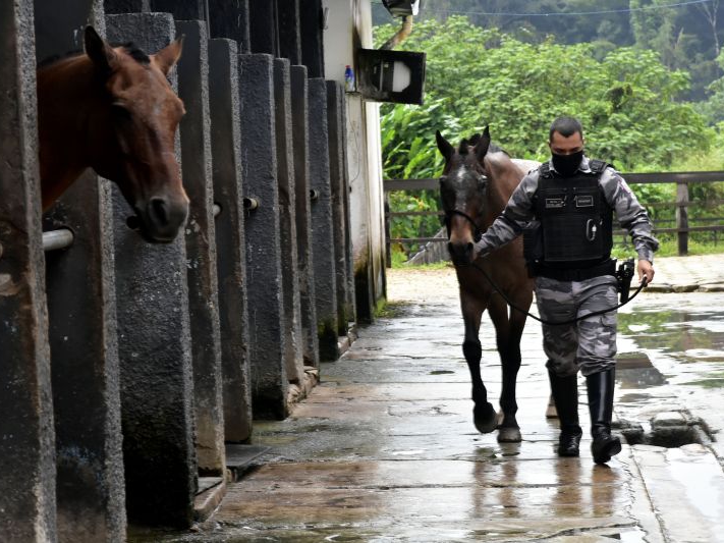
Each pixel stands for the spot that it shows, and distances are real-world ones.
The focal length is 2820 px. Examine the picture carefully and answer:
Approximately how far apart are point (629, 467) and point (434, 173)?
114ft

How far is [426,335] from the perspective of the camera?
26.5m

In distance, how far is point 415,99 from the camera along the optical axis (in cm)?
3082

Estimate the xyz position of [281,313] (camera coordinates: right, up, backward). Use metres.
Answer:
(-0.50, -0.26, -17.51)

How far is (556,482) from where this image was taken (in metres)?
13.3

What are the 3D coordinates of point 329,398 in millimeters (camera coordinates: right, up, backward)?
(-221, -864, -19136)

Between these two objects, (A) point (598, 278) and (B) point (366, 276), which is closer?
(A) point (598, 278)

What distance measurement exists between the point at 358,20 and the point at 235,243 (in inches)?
632

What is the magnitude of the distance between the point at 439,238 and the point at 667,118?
118 feet

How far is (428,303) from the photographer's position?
3366cm

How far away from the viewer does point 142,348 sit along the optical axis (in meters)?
11.9

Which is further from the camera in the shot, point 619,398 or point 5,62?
point 619,398

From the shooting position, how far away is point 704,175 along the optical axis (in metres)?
45.4

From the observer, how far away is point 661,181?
45.0 meters

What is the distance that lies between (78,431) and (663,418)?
7141 millimetres

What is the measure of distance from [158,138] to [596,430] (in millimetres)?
6004

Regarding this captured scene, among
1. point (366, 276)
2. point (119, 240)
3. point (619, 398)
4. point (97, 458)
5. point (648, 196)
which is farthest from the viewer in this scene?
point (648, 196)

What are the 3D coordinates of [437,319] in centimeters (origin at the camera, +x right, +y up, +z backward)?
(79, -50, -2965)

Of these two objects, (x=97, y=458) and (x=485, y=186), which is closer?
(x=97, y=458)

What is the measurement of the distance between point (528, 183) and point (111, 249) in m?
5.06

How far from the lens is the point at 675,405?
17.1 metres

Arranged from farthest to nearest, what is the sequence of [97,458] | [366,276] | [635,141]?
[635,141] → [366,276] → [97,458]

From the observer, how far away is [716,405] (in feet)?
55.8
